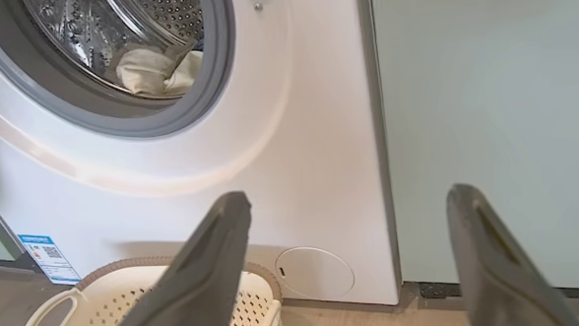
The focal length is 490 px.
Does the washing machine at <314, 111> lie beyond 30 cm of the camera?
yes
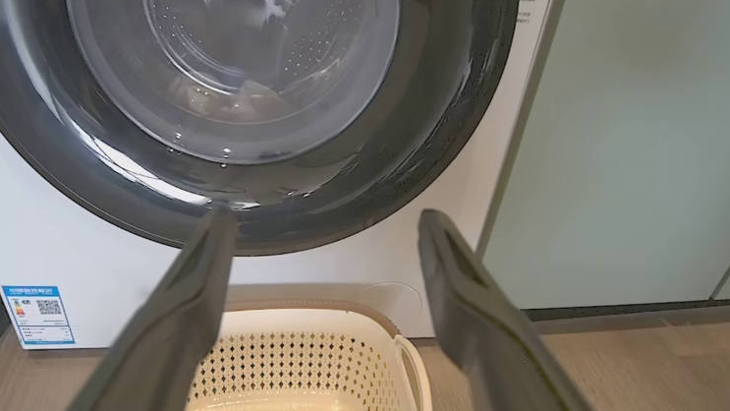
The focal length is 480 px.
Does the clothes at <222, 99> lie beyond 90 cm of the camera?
no
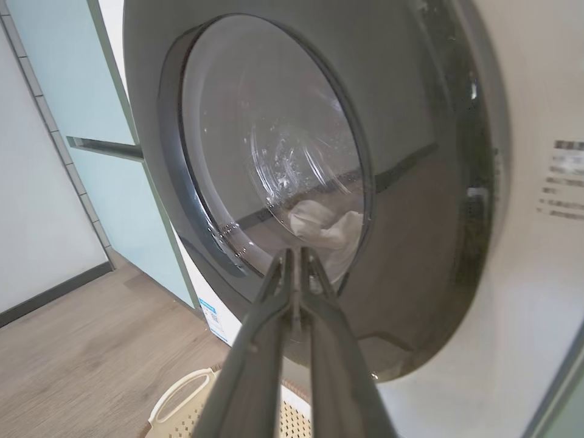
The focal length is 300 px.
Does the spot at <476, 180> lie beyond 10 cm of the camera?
yes
